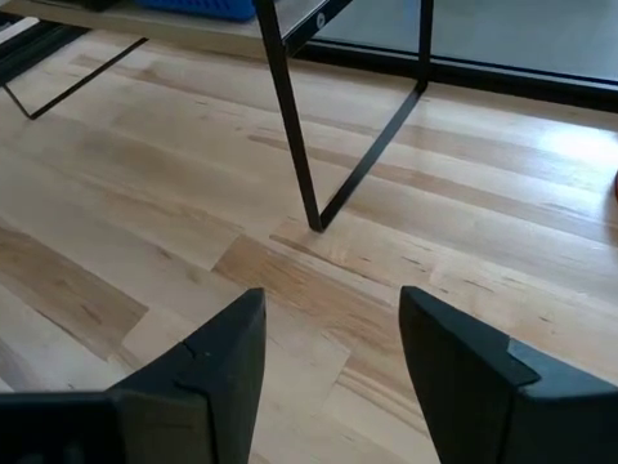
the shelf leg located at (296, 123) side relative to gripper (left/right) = Left.
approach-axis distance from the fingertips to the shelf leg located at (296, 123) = 146 millimeters.
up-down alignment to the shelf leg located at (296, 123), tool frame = Up by 31 millimeters.
